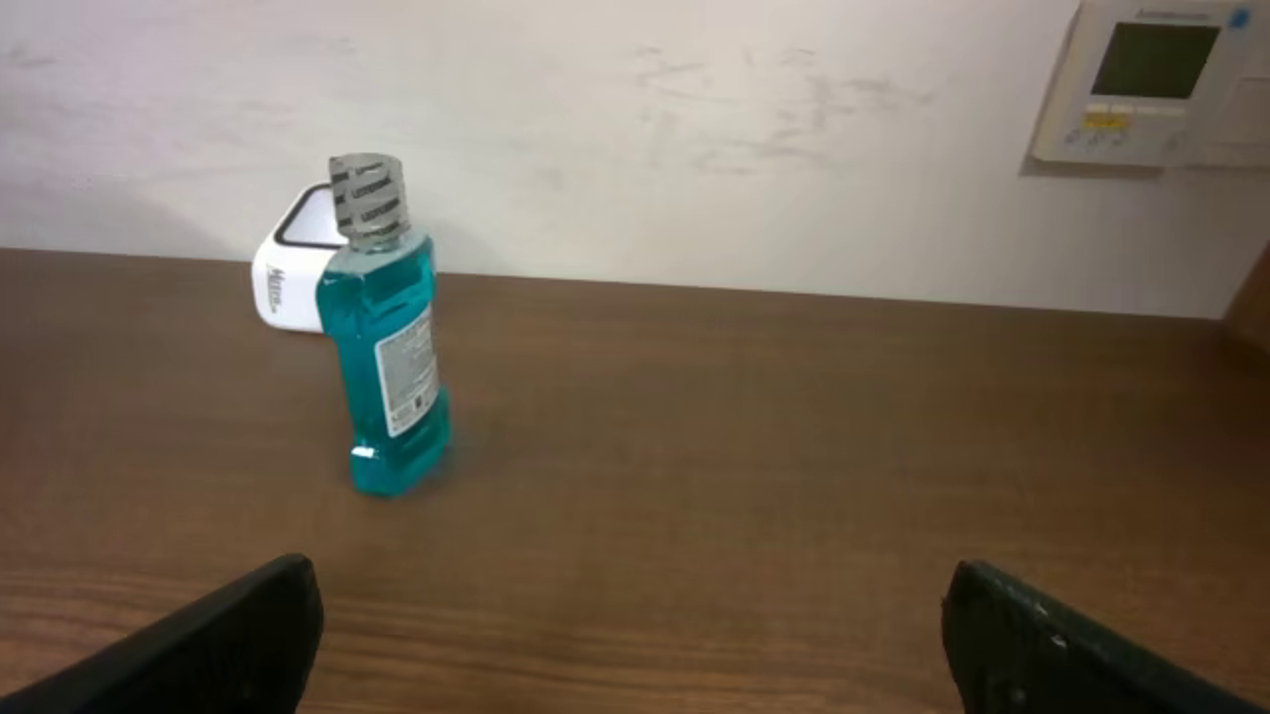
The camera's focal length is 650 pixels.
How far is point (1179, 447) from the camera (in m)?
0.441
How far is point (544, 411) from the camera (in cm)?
43.7
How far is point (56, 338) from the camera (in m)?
0.487
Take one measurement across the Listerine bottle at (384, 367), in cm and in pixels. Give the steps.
Physical size ≈ 17.7 cm
Edge pixels: (363, 155), (397, 495)
Apparent size = √((397 − 363)² + (495 − 155)²) = 342 px
